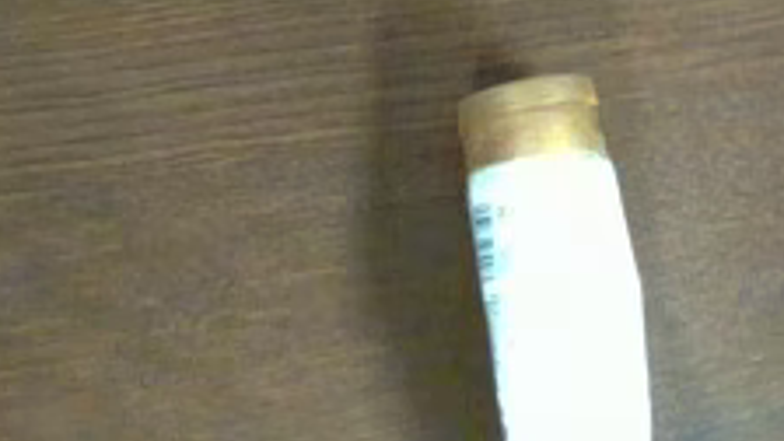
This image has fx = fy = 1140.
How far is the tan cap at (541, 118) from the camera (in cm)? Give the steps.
Real size ≈ 4.6 cm
Edge pixels: (460, 130), (595, 111)
Size in pixels = sqrt((595 - 460)^2 + (130 - 111)^2) = 136 px
Depth = focal length * real size / size in pixels = 1140 * 4.6 / 136 = 38.6 cm
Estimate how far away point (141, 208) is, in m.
0.409
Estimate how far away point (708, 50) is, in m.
0.433
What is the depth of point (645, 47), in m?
0.431
